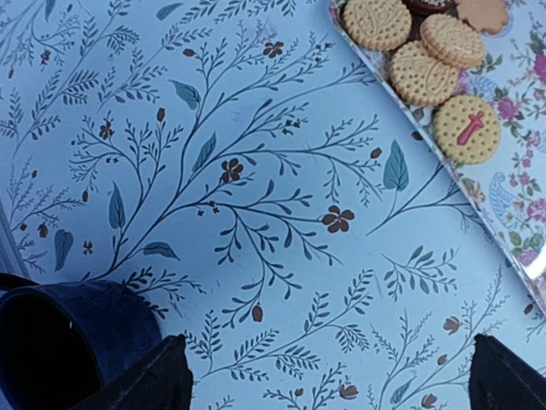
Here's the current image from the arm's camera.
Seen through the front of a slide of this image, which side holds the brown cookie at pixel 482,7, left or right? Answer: right
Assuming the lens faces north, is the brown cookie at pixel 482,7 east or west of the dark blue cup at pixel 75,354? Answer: east
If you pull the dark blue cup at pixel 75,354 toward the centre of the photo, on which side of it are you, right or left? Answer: right
